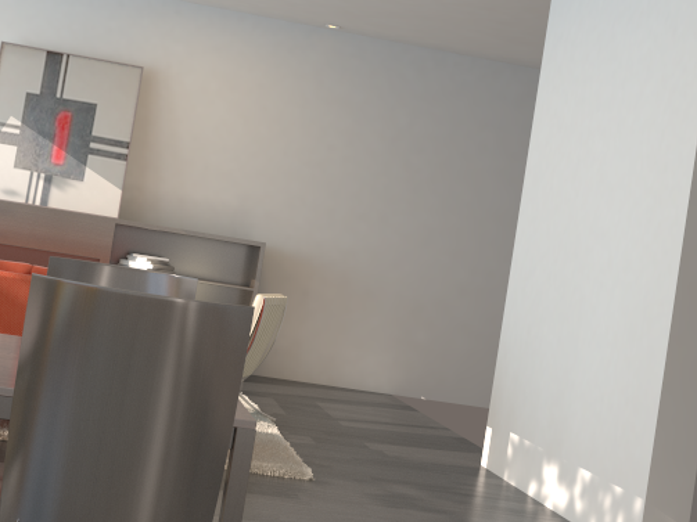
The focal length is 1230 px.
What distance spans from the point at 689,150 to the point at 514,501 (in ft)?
6.96

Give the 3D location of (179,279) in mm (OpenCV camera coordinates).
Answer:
(-550, 58, 3989)

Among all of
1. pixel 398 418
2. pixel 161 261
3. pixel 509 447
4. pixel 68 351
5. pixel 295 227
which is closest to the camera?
pixel 68 351

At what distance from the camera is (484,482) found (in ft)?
22.9

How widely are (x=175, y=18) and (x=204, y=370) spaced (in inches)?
336

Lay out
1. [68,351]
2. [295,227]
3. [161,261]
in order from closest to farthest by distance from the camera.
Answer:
[68,351]
[161,261]
[295,227]

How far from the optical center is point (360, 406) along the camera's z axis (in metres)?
9.78

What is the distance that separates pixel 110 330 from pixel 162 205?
8.32 m

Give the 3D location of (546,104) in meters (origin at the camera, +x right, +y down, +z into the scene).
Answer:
(1.20, -0.95, 7.47)

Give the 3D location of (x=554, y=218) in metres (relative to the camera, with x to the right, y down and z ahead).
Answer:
(1.18, -0.25, 7.04)

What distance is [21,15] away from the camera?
10.4 meters

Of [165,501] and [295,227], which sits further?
[295,227]

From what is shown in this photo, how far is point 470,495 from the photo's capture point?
6.51m

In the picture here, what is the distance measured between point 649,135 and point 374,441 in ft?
9.67

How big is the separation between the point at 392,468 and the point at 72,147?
4.68 m

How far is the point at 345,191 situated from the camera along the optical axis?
1100 centimetres

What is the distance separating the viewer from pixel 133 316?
8.08 ft

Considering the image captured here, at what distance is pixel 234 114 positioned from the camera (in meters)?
10.8

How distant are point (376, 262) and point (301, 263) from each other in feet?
2.23

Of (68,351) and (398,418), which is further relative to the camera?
(398,418)

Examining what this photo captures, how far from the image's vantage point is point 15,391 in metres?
2.56

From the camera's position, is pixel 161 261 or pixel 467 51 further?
pixel 467 51

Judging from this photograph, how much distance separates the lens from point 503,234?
11291 millimetres
